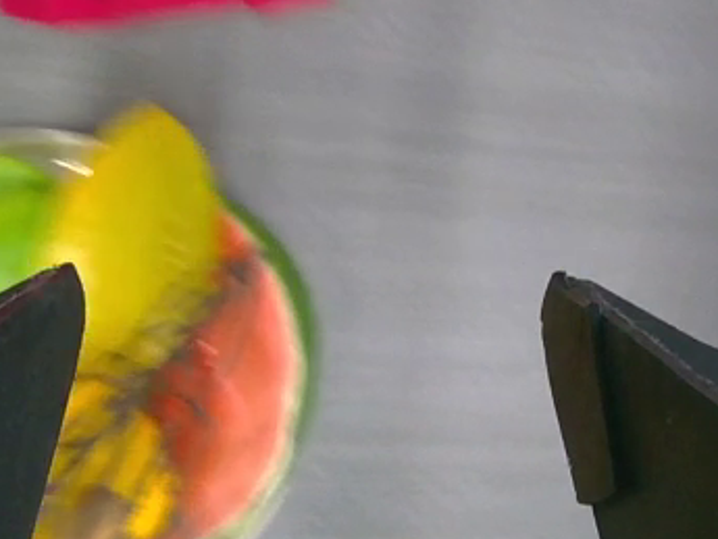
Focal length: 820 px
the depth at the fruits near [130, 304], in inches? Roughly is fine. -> 11 inches.
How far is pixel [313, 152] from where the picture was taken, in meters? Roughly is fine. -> 0.34 meters.
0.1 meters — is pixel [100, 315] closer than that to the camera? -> No.
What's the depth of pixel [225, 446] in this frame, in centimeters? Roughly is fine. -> 31 centimeters.
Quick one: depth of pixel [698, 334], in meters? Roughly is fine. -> 0.41 meters.
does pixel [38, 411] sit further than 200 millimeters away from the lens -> No.
